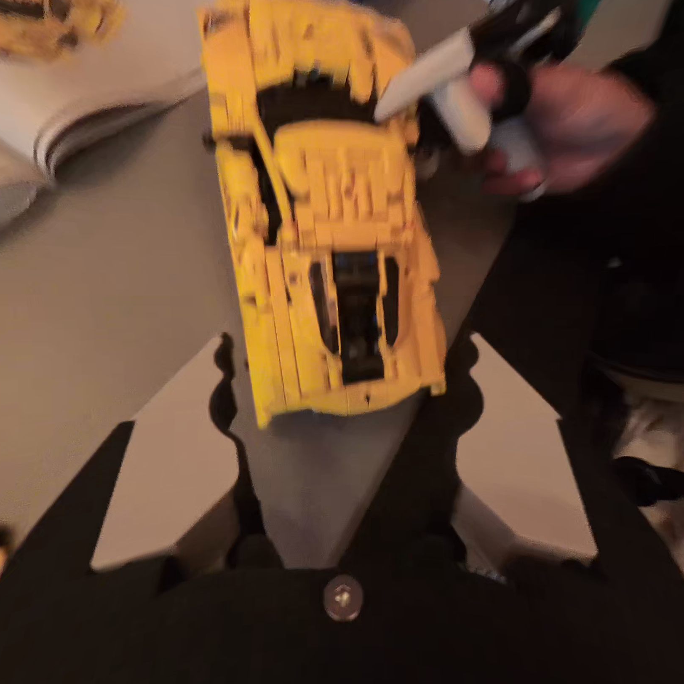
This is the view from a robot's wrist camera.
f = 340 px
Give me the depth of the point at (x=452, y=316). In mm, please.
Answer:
275 mm
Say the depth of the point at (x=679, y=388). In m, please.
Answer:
0.244 m
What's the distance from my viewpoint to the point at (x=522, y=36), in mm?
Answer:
211 mm
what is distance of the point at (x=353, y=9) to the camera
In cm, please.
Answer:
21.8 cm
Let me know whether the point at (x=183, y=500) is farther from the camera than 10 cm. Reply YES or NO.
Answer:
NO
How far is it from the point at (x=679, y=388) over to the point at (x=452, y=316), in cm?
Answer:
17.4 cm
